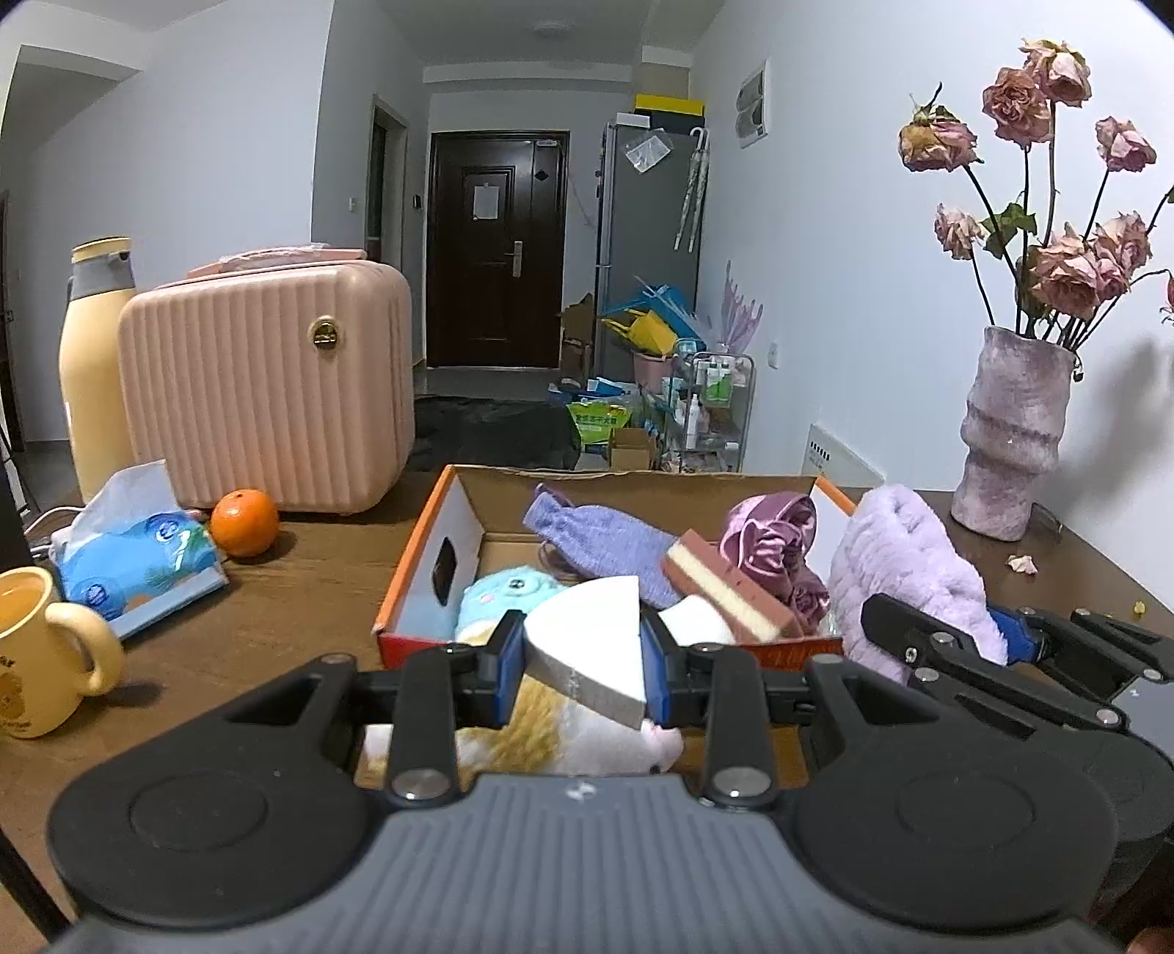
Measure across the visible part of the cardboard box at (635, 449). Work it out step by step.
Real span ≈ 19.1 cm
Edges: (609, 449), (655, 449)
Span in pixels = 655 − 609 = 46 px
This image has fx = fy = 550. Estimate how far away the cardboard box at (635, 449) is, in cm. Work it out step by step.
Distance from the camera = focal length × real span ÷ span in pixels = 550 × 19.1 ÷ 46 = 228.4 cm
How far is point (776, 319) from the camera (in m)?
1.78
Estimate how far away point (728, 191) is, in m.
2.24
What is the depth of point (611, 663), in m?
0.13
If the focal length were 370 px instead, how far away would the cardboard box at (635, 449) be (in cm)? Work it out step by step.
Distance from the camera = focal length × real span ÷ span in pixels = 370 × 19.1 ÷ 46 = 153.6 cm
